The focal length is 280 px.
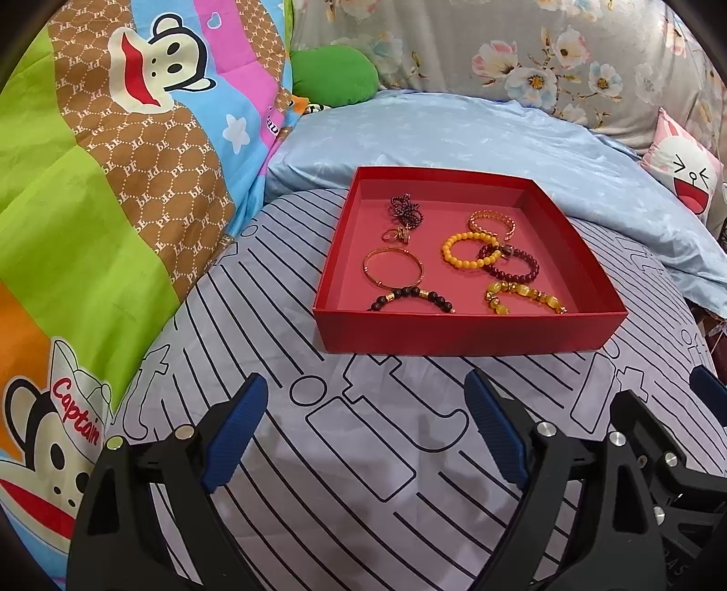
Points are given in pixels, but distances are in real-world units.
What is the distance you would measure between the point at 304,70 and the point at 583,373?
1007mm

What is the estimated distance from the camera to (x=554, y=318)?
5.98 inches

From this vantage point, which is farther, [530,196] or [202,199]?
[530,196]

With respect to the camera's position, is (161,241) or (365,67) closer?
(161,241)

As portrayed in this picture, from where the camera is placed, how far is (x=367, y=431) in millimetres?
162

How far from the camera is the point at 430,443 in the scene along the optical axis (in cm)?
15.3

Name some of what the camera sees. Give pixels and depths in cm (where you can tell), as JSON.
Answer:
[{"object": "dark purple chain", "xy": [405, 209]}, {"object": "blue quilt", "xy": [455, 137], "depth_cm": 47.1}, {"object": "yellow stone bracelet", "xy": [524, 292]}, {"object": "orange bead bracelet", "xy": [468, 250]}, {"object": "black bead bracelet", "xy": [411, 298]}, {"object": "dark red bead bracelet", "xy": [511, 264]}]

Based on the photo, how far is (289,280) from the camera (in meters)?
0.261

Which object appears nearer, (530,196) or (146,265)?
(146,265)

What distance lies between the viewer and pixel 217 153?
0.286m

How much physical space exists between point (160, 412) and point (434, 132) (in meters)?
0.613

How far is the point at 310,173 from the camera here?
39.4 cm

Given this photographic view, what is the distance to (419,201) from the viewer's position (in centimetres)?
34.9

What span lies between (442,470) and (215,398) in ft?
0.542

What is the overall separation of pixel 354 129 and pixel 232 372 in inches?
20.38

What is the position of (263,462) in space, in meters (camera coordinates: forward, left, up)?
(0.148, 0.064, -0.107)

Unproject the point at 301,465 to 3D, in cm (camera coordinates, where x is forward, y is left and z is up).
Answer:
(14.7, 3.8, -10.5)

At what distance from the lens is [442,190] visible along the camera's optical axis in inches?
13.25
